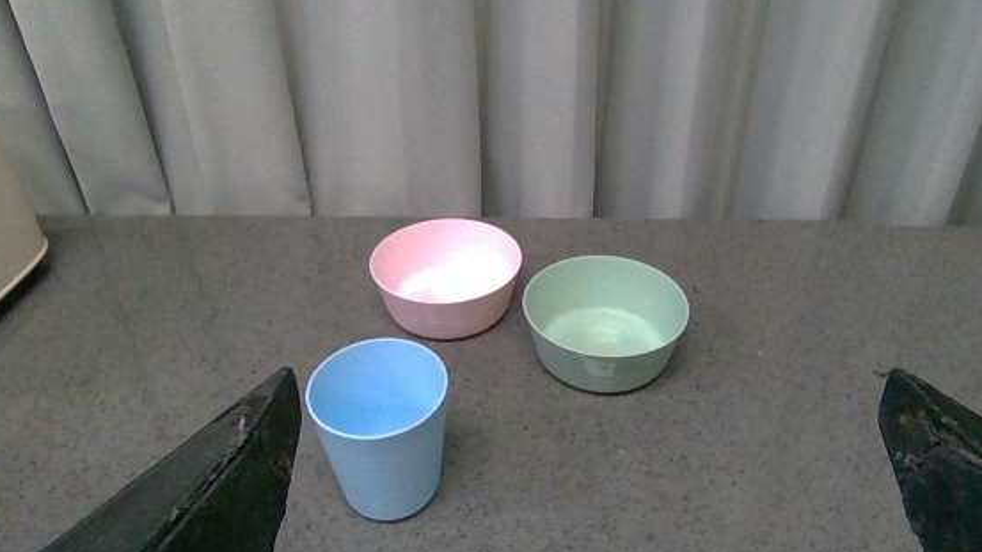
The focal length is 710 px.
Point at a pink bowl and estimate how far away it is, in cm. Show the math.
Position in the image: (443, 274)
Opposite edges: (373, 278), (514, 278)
Size in the image = 514 - 373 = 141 px
Physical size ≈ 11.3 cm
Depth = focal length * physical size / size in the image = 710 * 11.3 / 141 = 56.9 cm
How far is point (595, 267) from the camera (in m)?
0.564
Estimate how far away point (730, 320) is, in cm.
57.1
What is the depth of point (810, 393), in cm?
49.8
